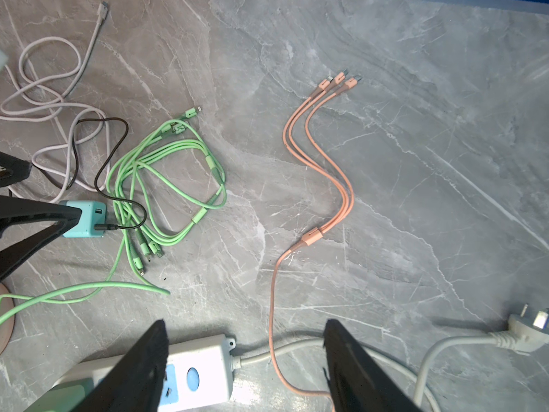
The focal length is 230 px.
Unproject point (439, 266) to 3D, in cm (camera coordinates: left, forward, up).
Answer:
(-18.6, 29.3, -6.4)

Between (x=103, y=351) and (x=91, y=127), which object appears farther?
(x=91, y=127)

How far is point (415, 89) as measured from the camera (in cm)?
32.0

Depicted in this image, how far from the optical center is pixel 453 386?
0.279 metres

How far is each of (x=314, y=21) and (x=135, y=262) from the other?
15.03 inches

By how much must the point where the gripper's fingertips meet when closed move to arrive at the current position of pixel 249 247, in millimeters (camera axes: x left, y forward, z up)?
(18, 184, 1)

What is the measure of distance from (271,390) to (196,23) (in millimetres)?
451

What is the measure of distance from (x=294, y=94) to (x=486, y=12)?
0.280 meters

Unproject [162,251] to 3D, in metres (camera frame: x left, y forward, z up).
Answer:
(0.138, 0.270, -0.052)

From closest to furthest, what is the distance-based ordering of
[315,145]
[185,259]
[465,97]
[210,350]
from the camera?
1. [210,350]
2. [185,259]
3. [315,145]
4. [465,97]

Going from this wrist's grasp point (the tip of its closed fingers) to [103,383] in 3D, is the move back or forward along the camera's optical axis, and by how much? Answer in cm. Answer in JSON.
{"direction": "back", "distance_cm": 3.5}

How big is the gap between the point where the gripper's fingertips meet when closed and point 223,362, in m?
0.179

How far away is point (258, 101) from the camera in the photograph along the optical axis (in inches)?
11.95

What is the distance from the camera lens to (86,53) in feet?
0.954

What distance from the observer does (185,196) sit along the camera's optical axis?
0.271 meters

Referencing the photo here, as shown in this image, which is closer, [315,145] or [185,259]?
[185,259]

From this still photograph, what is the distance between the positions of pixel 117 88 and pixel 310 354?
401mm

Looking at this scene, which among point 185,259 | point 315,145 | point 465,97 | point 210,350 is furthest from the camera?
point 465,97

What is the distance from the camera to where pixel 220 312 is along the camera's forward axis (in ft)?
0.880

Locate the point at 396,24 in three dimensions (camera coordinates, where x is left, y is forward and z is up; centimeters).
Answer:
(-16.3, 33.1, 23.2)

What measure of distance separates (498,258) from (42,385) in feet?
1.782

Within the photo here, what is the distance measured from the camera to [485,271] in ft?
0.972

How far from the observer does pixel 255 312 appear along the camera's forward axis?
0.271 metres

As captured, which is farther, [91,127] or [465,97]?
[465,97]

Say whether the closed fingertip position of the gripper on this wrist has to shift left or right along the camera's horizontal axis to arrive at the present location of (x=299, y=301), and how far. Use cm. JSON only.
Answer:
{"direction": "right", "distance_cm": 4.0}

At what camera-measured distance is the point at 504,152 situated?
0.317 metres

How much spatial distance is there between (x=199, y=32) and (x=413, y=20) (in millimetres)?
295
